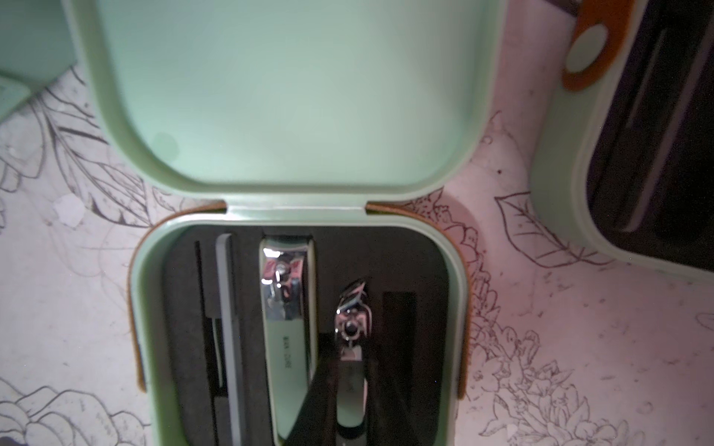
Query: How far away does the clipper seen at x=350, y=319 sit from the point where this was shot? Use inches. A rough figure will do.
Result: About 3 in.
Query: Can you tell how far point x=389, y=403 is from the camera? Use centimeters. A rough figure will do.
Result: About 7 cm.
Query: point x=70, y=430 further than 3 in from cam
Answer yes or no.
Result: Yes.
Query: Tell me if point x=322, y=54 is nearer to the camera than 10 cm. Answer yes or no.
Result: Yes.
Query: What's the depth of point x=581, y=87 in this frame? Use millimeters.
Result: About 74 mm.
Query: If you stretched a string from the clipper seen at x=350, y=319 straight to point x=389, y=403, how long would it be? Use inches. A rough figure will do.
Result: About 1 in.
